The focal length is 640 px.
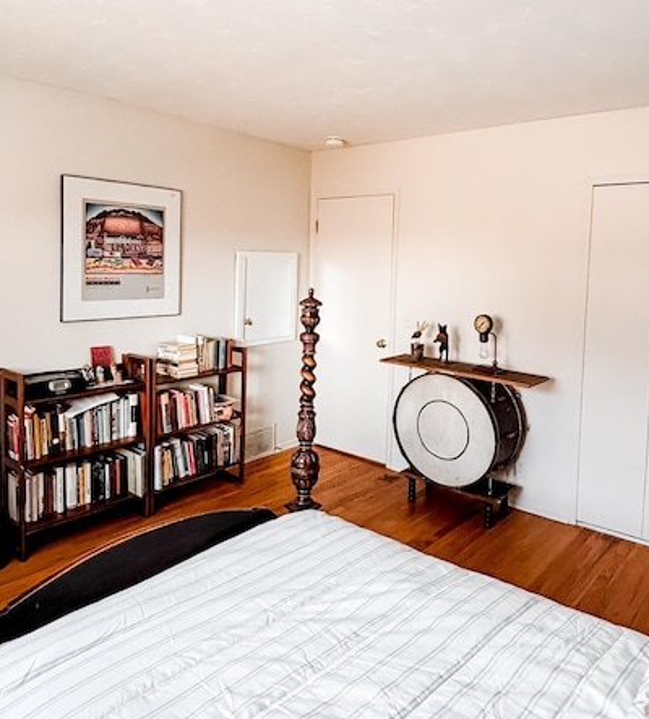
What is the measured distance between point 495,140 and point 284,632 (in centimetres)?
336

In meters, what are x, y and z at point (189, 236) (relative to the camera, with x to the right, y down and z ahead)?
(-0.86, -0.78, 4.19)

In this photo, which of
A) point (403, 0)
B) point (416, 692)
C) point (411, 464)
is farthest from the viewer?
point (411, 464)

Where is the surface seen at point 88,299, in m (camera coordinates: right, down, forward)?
(-1.32, -0.33, 3.67)

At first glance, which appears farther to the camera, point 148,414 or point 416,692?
point 148,414

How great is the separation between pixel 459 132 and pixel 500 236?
731mm

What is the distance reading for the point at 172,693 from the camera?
132 centimetres

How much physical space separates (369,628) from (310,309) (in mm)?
1473

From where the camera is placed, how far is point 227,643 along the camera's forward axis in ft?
4.91

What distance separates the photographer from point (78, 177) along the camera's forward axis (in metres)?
3.54

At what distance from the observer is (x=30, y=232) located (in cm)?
339

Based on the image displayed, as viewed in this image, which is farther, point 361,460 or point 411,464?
point 361,460

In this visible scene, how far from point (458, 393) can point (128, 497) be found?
200 centimetres

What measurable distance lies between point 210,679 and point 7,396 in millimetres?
2427

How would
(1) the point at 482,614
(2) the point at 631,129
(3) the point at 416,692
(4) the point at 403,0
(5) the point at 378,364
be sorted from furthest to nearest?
1. (5) the point at 378,364
2. (2) the point at 631,129
3. (4) the point at 403,0
4. (1) the point at 482,614
5. (3) the point at 416,692

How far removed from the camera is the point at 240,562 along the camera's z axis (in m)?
1.91

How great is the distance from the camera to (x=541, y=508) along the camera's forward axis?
12.8ft

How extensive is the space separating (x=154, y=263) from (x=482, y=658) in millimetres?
3158

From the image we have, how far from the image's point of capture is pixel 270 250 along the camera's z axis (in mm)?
4788

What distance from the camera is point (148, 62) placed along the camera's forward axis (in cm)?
295

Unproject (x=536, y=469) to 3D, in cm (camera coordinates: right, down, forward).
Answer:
(132, 69, 392)

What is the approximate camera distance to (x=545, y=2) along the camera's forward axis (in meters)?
2.16

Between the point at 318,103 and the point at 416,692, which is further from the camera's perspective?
the point at 318,103
